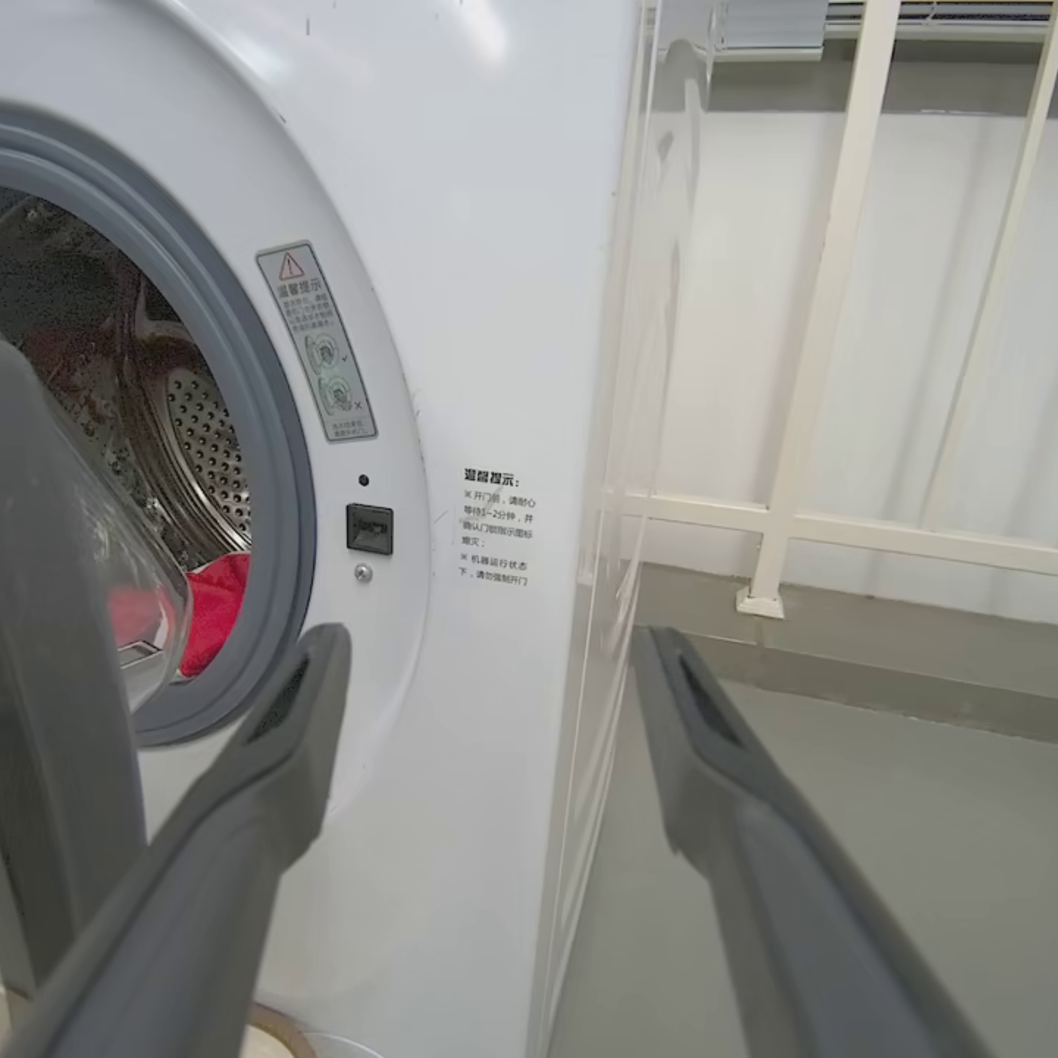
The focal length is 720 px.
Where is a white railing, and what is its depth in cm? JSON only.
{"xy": [1035, 556], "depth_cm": 104.8}
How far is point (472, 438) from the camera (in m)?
0.274
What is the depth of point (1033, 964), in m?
0.657
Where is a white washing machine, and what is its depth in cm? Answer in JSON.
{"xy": [329, 196], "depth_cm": 25.7}
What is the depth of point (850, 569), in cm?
124.5
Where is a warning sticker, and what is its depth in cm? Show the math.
Location: (290, 266)
Edge pixels: (283, 248), (357, 438)
Size in pixels = √((357 − 283)² + (438 − 248)²) = 204 px
Physical size ≈ 8.1 cm
Distance from the camera = focal length × physical size / size in pixels = 720 × 8.1 / 204 = 28.6 cm
